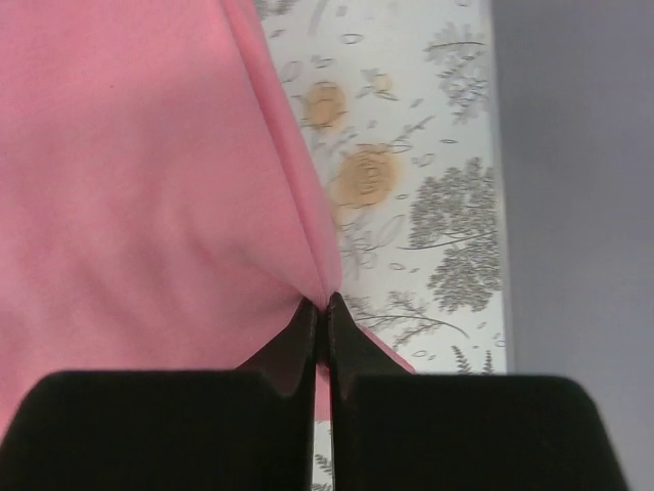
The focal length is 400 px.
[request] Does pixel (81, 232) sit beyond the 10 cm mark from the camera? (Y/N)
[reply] Y
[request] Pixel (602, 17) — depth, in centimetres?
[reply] About 17.6 cm.
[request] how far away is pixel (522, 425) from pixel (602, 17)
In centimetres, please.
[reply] ~21.5 cm
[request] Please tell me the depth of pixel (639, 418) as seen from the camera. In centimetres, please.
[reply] Around 22.5 cm.
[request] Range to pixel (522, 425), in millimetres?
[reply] 31 mm.
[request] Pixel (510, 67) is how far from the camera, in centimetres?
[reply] Close to 20.4 cm.
